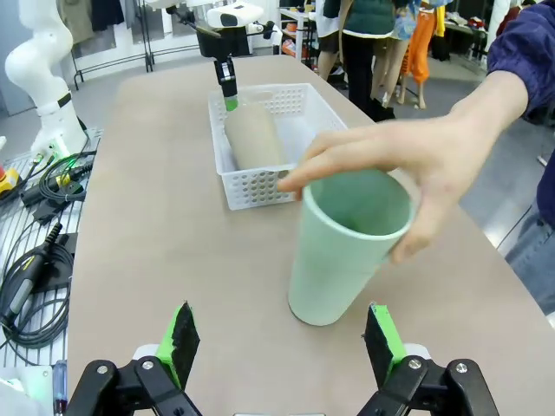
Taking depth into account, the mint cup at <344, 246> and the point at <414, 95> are 322.7 centimeters apart.
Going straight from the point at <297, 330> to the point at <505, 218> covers 197.4 centimeters.
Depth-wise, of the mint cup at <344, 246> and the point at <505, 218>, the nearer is the mint cup at <344, 246>.
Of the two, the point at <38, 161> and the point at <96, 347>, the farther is the point at <38, 161>.
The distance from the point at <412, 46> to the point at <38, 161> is 280.6 centimeters.
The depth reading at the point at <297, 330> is 32.2 centimeters.
